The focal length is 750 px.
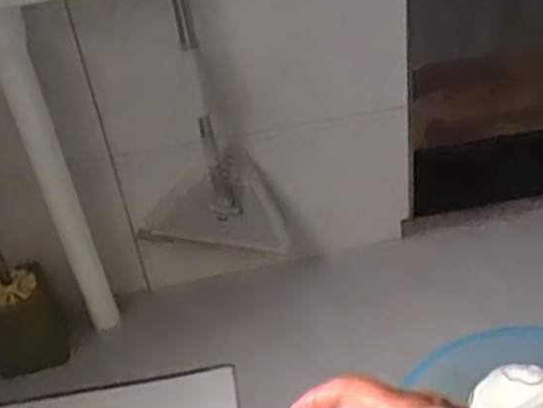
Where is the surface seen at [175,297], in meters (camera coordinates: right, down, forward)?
(-0.172, 0.167, 1.333)

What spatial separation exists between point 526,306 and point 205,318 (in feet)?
1.839

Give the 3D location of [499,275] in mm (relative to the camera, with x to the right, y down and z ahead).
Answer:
(399, 125, 1295)

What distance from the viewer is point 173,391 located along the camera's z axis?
1.157 meters

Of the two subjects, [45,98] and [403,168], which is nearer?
[45,98]

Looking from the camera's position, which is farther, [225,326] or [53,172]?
[225,326]

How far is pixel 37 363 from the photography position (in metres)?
1.246

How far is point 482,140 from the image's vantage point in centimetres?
156.7

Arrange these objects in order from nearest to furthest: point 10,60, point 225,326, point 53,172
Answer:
point 10,60
point 53,172
point 225,326

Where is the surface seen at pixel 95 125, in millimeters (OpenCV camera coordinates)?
(-277, -122, 1194)

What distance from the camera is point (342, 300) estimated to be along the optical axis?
1.338 metres

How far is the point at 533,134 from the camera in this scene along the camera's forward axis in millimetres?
1561

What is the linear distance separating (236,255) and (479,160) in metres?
0.624

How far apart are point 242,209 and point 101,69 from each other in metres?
0.319

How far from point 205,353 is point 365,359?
0.278m

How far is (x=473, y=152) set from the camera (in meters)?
1.594

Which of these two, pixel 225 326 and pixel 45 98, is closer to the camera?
pixel 45 98

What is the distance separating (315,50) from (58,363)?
685 mm

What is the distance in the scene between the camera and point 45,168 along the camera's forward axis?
1179mm

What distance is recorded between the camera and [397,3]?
1225 millimetres

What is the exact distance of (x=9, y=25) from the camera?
103.9 cm

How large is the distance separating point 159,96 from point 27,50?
0.217m

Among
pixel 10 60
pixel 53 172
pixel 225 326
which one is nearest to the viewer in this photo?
pixel 10 60
